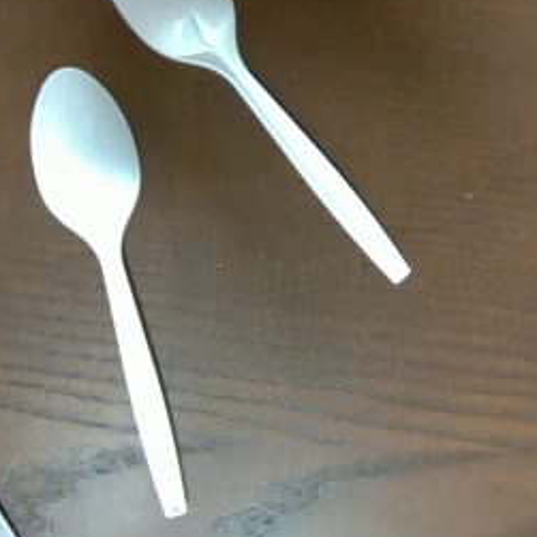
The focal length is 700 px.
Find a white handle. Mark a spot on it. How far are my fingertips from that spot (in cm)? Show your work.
Where the fingertips would meet: at (248, 463), depth: about 9.5 cm
White handle: at (137, 362), depth: about 25.6 cm
Forward = object depth - fingertip depth = 25.6 - 9.5 = 16.1 cm
Right of the fingertips: about -4.2 cm
Down from the fingertips: about 2.0 cm
Straight-line distance = sqrt(forward^2 + right^2 + down^2) = sqrt(16.1^2 + (-4.2)^2 + 2.0^2) = 16.8 cm
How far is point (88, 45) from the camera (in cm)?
25.2
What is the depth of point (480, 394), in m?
0.27
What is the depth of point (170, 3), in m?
0.25
